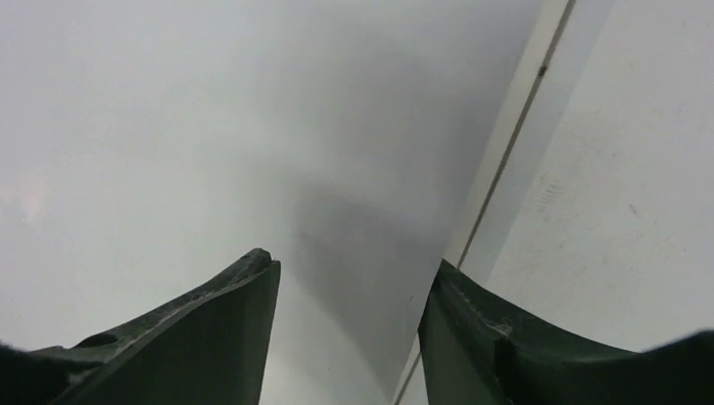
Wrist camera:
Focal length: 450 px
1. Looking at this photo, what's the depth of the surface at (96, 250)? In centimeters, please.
23.6 centimeters
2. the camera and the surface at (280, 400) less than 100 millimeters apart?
no
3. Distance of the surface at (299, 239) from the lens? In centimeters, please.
24.7 centimeters
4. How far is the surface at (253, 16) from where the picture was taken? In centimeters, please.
21.5 centimeters
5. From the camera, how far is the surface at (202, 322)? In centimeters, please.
8.4 centimeters
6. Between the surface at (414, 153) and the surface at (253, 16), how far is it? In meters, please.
0.107 meters
